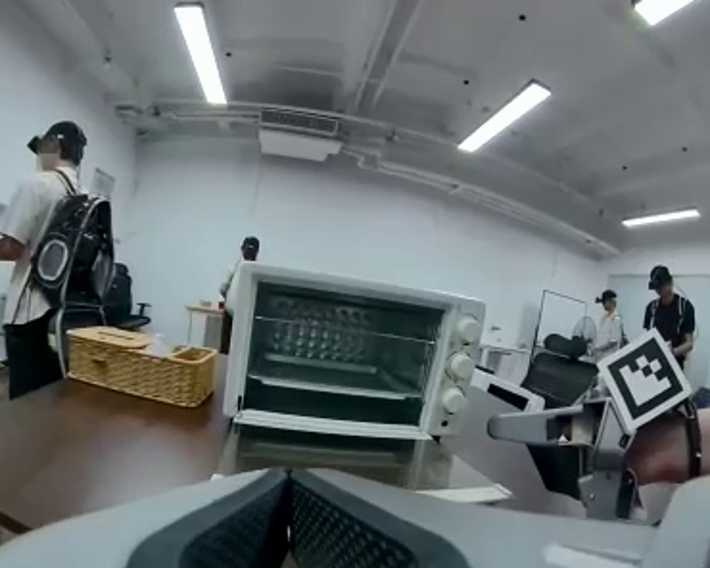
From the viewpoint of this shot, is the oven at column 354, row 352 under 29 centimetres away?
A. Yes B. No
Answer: B
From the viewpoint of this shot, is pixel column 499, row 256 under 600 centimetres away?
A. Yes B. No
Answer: A
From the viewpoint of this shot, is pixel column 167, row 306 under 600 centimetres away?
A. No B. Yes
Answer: B
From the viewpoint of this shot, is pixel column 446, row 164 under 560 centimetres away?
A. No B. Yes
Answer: B
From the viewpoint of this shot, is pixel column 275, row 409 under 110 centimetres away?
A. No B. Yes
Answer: B
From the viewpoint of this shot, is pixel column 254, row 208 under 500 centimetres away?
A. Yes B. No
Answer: A
